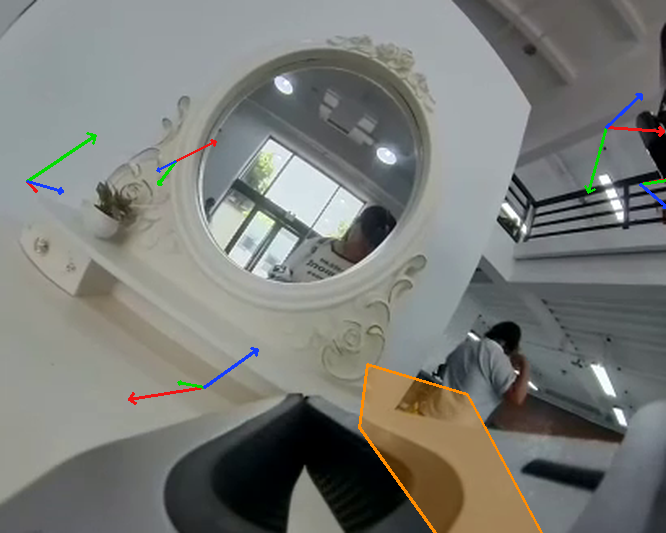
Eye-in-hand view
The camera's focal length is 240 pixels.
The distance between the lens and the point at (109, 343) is 24.3 cm.
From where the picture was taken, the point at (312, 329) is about 45.1 cm away.
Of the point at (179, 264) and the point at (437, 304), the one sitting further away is the point at (437, 304).
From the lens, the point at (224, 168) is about 45.4 cm away.
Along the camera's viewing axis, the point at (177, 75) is 39.0 cm out.
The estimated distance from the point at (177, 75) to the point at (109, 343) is 54.3 cm.
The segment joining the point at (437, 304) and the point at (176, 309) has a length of 53.4 cm.
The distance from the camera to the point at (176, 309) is 30.2 cm.
